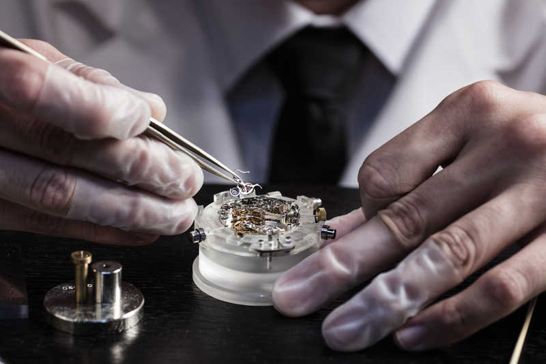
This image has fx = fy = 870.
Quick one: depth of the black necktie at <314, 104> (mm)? 639
